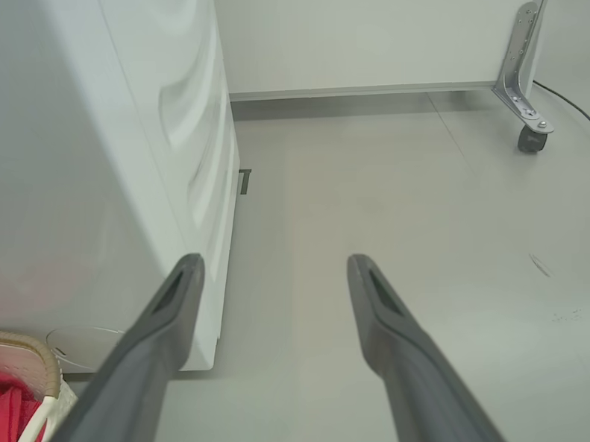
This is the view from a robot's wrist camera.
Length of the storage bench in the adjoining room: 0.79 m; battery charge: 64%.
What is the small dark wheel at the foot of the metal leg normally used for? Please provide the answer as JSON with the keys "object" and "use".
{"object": "caster wheel", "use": "allowing the structure it supports to be rolled across the floor"}

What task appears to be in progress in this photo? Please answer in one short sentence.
A laundry-related task may be in progress, as an open, empty gripper is near a white appliance and a container of red fabric.

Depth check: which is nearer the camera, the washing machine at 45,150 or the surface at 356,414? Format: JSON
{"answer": "washing machine at 45,150"}

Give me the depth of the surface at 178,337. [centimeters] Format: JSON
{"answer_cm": 8.2}

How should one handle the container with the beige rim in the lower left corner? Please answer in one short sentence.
It should be gripped gently by its rim and kept upright so that its contents do not spill.

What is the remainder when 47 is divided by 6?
The remainder is 5.

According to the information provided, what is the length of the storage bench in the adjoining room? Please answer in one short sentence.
The storage bench in the adjoining room is 0.79 m long.

